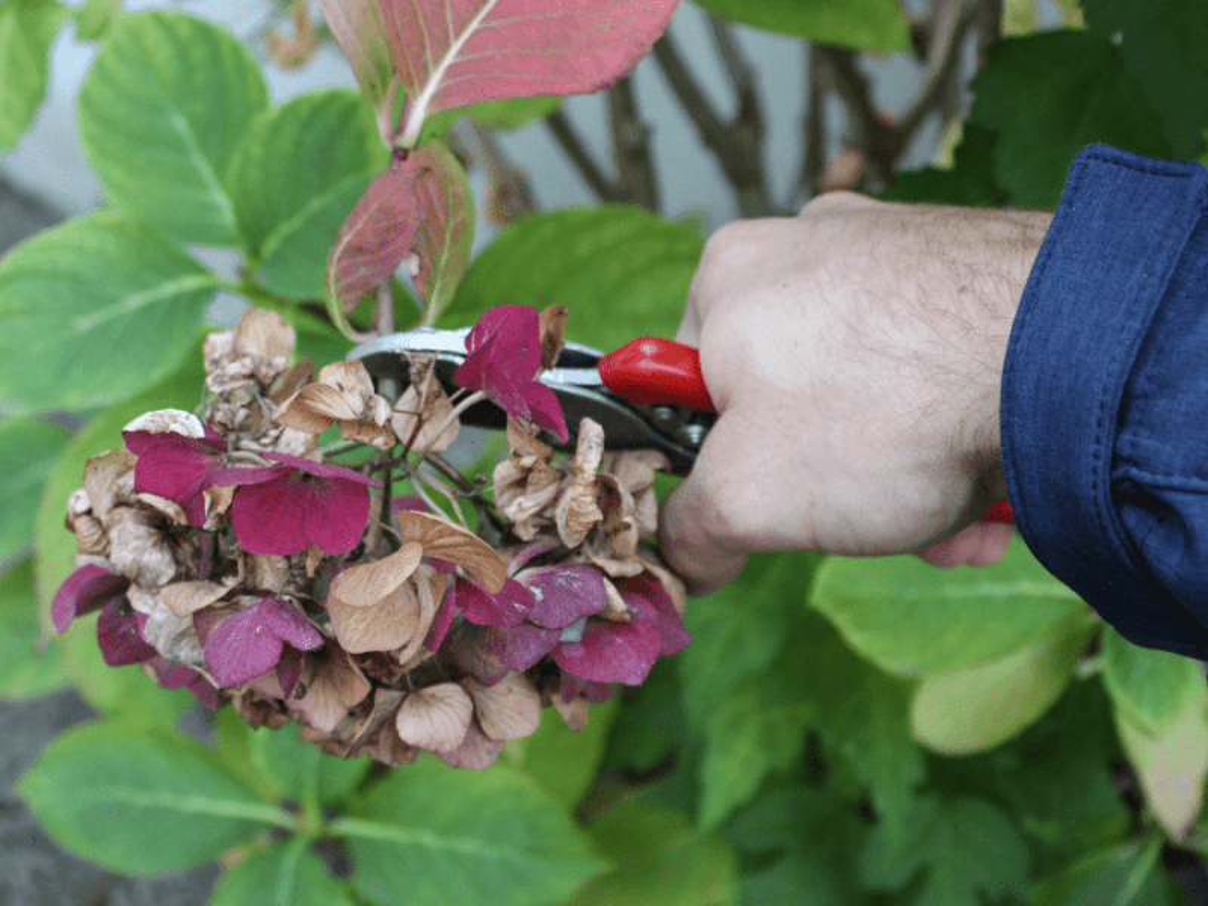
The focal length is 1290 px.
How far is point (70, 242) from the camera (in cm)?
48.0
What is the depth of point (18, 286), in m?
0.466
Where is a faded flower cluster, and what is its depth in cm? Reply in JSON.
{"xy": [373, 559], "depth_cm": 32.3}
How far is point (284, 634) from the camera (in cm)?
30.1
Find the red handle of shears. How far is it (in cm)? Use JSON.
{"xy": [687, 385], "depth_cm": 37.2}
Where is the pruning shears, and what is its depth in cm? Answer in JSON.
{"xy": [592, 387], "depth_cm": 37.8}
